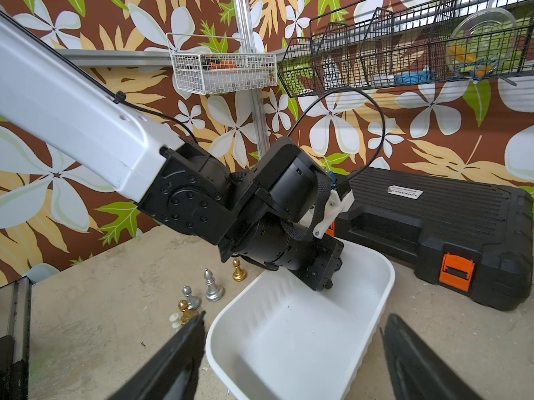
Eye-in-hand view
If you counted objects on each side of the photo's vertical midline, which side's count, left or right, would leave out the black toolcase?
left
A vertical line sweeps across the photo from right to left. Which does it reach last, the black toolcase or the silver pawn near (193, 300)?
the silver pawn
